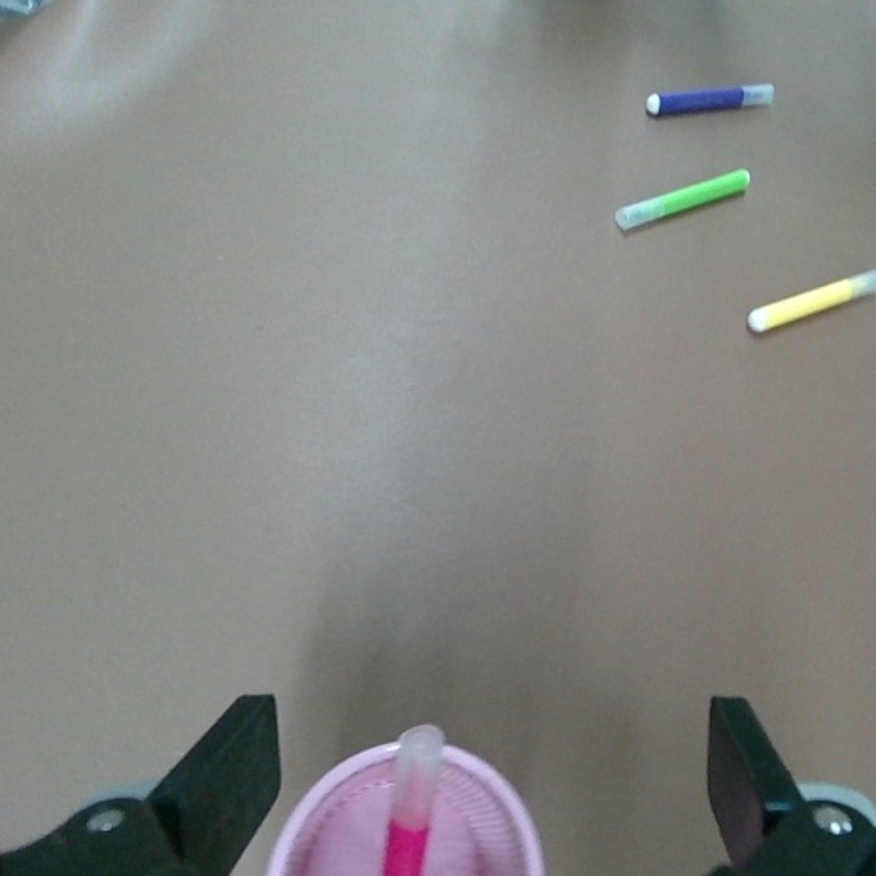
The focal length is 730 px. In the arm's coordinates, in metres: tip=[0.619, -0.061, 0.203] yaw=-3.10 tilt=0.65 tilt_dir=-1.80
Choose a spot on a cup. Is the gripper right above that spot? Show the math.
Cup: pixel (499, 852)
Where the gripper would land: (436, 815)
Gap right in the image ≈ 0.023 m
Gap up in the image ≈ -0.017 m
Image right, in the arm's axes = (cos(yaw), sin(yaw)) = (cos(-3.10), sin(-3.10)) = (-0.999, -0.042)
Image up, in the arm's axes = (-sin(yaw), cos(yaw)) = (0.042, -0.999)
Move = gap right × image right + gap up × image up = 0.023 × (-0.999, -0.042) + (-0.017) × (0.042, -0.999) = (-0.024, 0.016) m
New position = tip + move = (0.619, -0.061) + (-0.024, 0.016) = (0.595, -0.045) m
Length of the move = √((-0.024)² + 0.016²) = 0.029 m
Lined up (within 0.02 m)? 0.029 ≥ 0.02, so no
